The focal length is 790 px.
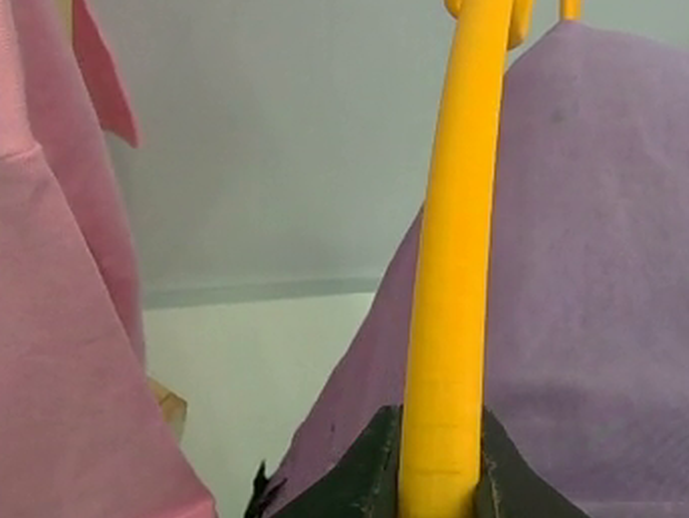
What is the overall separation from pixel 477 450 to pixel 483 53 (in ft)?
0.244

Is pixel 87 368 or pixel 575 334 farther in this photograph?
pixel 87 368

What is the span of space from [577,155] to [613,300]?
0.174 ft

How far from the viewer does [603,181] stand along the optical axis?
226 mm

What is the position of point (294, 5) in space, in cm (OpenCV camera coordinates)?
(-3.5, -18.6, 60.3)

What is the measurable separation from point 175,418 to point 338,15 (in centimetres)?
33.1

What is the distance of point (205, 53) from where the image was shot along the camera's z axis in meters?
0.609

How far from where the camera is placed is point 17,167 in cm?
17.3

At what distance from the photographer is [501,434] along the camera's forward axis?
12.8 centimetres

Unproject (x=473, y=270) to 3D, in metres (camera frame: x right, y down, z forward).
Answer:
(0.019, 0.002, 0.114)

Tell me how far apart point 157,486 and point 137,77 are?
412 mm

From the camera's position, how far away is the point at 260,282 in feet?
2.624

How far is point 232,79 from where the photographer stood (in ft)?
2.070

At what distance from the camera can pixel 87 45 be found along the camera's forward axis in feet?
1.771

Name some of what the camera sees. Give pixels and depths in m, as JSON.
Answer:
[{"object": "yellow bar", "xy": [444, 346], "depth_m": 0.107}]

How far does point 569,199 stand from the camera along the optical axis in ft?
0.730

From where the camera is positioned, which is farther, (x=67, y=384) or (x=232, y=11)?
(x=232, y=11)

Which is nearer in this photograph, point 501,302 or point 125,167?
point 501,302
